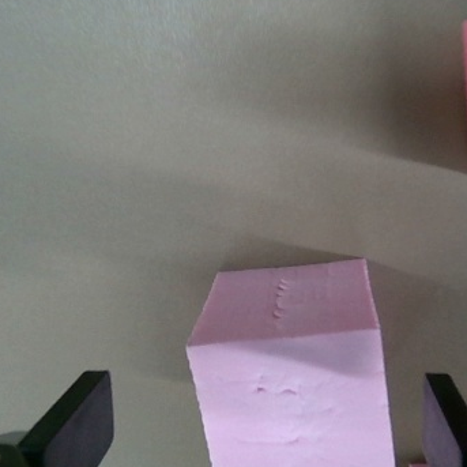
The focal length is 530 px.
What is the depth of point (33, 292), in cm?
23.4
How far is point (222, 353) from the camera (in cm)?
17.1
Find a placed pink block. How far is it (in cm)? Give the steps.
Pixel: (285, 350)
Edges: (196, 388), (383, 369)
Apparent size = √((383 - 196)² + (388 - 369)²) = 188 px
True size ≈ 6.2 cm
Depth = focal length · true size / apparent size = 530 · 6.2 / 188 = 17.5 cm
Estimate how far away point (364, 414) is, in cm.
17.5
